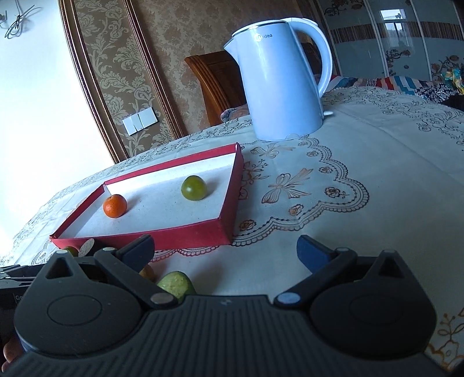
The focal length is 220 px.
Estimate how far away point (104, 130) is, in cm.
90.5
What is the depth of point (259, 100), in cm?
39.0
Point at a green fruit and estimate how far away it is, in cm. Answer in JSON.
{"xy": [194, 189], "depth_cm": 27.9}
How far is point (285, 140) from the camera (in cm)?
39.1
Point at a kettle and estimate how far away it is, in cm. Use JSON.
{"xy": [281, 88], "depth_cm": 35.9}
